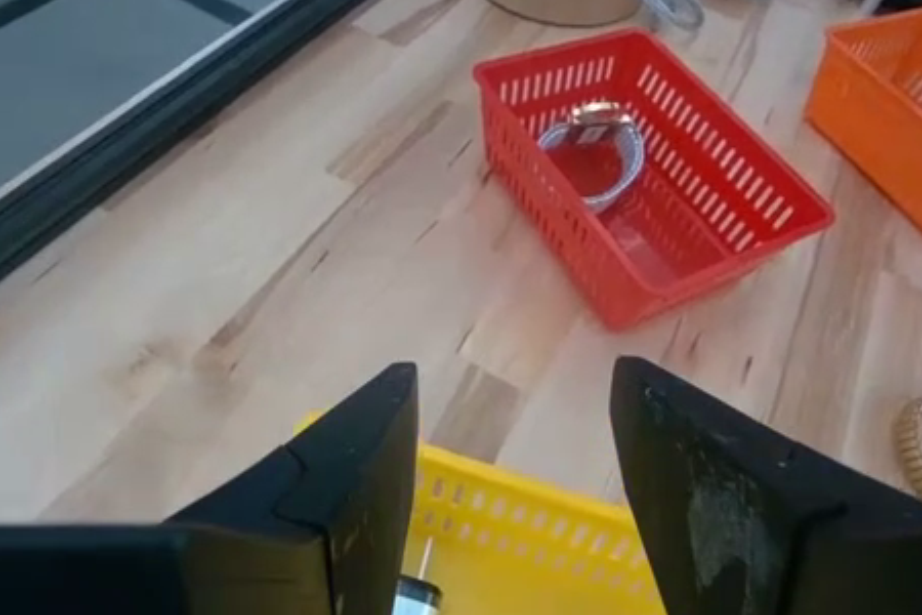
vertical gripper-frame offset to the yellow bin near (541, 572)? Give it in mm. Use signs: + is down.
129
What planar nudge makes the fingers point straight at the orange bin near (900, 103)? Give it in mm. Positive means left and down.
(-225, -21)
Along the direction of approach, how far does the orange bin near (900, 103) lie ahead of the tips? Give it in mm.
269
Approach-axis distance from fingertips to the yellow bin near (541, 572), please. Give it in mm.
93
Would lining up on the yellow bin near (541, 572) mean heading right?
Yes
